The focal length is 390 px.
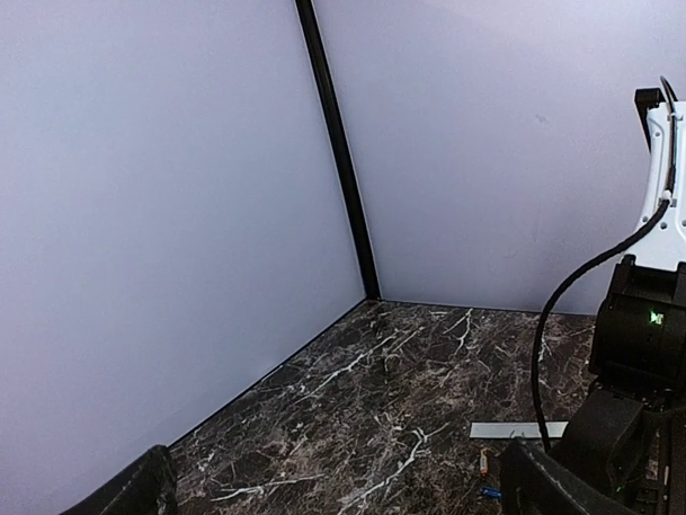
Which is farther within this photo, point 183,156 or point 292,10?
point 292,10

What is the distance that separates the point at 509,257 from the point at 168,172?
0.730m

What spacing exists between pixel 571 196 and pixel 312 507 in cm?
72.3

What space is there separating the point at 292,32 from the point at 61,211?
27.27 inches

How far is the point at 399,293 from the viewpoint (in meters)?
1.062

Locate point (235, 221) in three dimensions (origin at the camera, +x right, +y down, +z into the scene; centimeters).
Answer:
(-21.4, -7.3, 75.2)

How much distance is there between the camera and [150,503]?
0.074 meters

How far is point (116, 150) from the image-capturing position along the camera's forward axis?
551 millimetres

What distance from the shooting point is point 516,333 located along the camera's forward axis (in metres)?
0.699

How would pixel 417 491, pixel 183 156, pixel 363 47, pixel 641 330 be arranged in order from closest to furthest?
pixel 641 330, pixel 417 491, pixel 183 156, pixel 363 47

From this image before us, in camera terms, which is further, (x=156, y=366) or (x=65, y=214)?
(x=156, y=366)

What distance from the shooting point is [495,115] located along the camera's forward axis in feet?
2.390

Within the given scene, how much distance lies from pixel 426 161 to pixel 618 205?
17.51 inches

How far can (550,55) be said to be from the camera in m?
0.606

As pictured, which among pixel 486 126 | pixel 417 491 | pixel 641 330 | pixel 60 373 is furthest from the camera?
pixel 486 126

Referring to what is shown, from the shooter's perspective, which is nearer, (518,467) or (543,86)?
(518,467)

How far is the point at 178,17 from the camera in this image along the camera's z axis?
61.5 cm

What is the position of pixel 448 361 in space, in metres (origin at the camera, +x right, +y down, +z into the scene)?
(0.194, 0.188, 0.673)

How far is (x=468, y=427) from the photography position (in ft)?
1.650

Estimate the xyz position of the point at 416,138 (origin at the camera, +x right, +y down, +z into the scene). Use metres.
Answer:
(0.171, -0.278, 0.864)

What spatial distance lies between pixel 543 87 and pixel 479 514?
2.392 ft

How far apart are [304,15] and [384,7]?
227mm

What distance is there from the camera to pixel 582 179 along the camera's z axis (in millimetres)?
662
